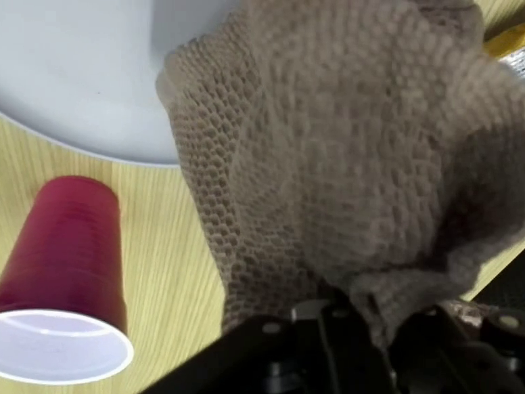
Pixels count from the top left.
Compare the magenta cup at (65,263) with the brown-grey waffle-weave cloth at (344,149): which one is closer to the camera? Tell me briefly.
I'd say the brown-grey waffle-weave cloth.
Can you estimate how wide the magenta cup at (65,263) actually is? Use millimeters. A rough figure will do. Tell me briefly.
About 78 mm, judging by the image.
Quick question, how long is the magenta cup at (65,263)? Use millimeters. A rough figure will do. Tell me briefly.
128 mm, roughly.
